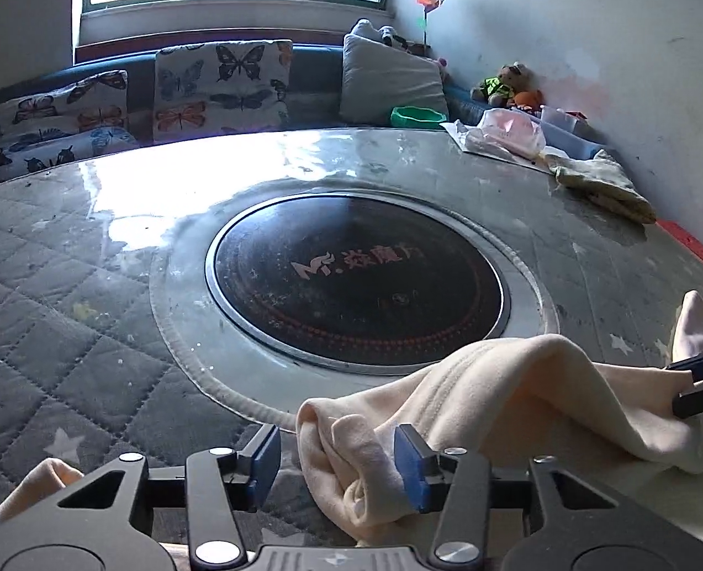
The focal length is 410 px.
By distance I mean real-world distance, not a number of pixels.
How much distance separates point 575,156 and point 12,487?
1.854 metres

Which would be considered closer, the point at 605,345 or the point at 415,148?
the point at 605,345

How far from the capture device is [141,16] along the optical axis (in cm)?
172.0

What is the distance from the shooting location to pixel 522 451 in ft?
0.541

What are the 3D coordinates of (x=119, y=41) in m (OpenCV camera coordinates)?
(-1.099, -1.236, 1.502)

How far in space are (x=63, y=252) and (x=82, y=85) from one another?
148.3 cm

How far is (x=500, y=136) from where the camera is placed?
0.678m

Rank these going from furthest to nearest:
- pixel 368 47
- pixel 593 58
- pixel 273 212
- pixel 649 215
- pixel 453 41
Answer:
pixel 453 41 > pixel 368 47 > pixel 593 58 > pixel 649 215 > pixel 273 212

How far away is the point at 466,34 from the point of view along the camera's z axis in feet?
6.698

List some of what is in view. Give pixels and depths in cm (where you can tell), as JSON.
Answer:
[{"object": "round table", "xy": [59, 306], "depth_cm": 23.0}, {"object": "cream garment", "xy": [528, 389]}, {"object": "yellowish cloth", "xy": [600, 184], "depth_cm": 54.6}, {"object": "black round hotplate", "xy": [358, 290], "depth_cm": 29.1}, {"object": "pink bag", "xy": [507, 134], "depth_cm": 67.8}]

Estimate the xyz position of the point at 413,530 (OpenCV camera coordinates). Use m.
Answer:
(0.025, 0.095, 0.139)

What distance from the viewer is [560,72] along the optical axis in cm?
164.3

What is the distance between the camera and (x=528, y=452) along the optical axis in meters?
0.165

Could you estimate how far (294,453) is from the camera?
17.5cm

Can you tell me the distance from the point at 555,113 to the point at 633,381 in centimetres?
170.8

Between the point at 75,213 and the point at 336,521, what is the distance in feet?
1.197

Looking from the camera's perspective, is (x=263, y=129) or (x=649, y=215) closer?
(x=649, y=215)

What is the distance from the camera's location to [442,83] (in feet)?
7.112
